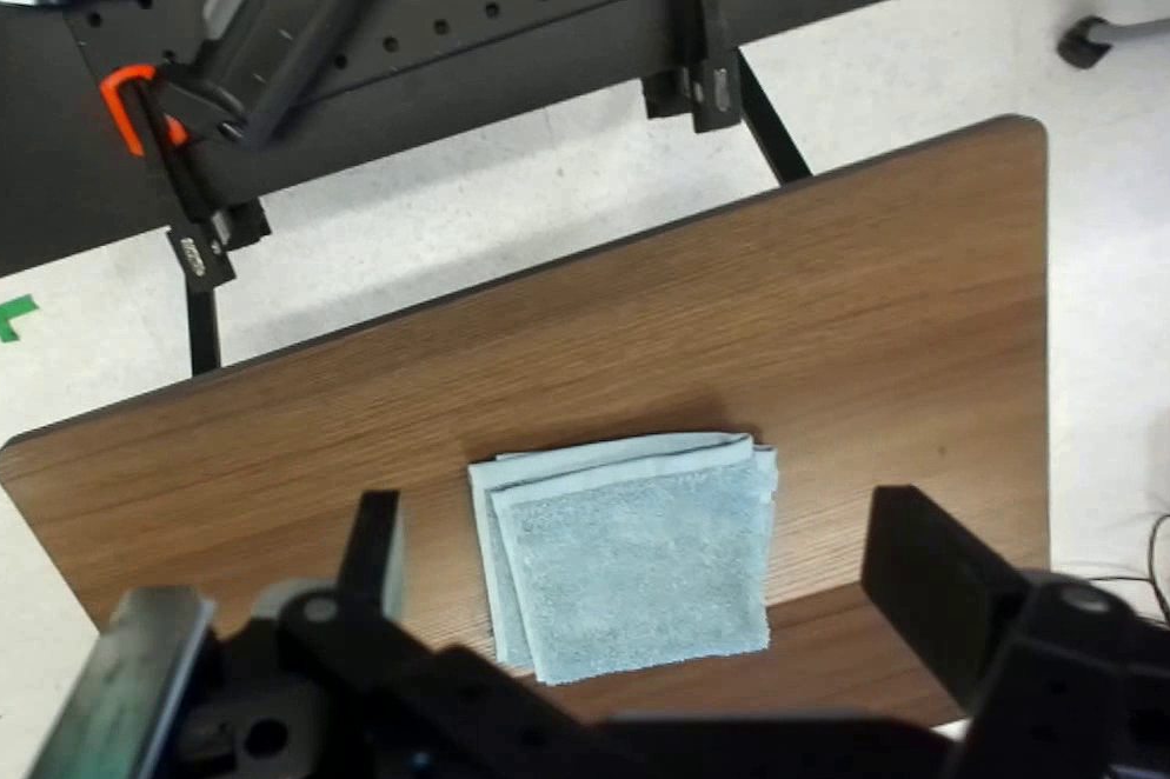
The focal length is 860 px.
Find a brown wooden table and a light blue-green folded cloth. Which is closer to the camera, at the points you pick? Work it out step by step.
Brown wooden table: pixel (859, 284), depth ≈ 50.6 cm
Light blue-green folded cloth: pixel (643, 566), depth ≈ 56.4 cm
Comparison: 50.6 < 56.4
Closer to the camera: brown wooden table
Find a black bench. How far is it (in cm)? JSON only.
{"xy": [12, 153], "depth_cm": 43.7}
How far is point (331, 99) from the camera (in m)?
0.44
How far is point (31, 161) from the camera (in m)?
0.44
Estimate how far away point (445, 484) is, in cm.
54.8
